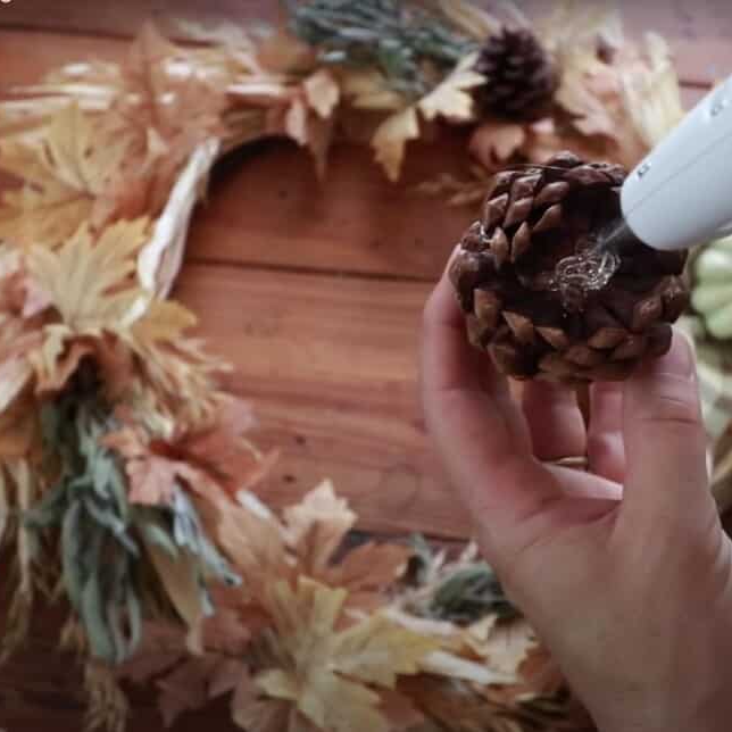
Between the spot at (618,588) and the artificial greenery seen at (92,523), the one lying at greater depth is the artificial greenery seen at (92,523).
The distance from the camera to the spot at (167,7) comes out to 90.3cm.
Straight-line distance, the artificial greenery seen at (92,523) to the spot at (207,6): 32.6cm.
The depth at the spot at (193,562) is 74.1cm.
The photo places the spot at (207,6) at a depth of 89.9cm.
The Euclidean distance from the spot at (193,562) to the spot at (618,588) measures 24.2cm.
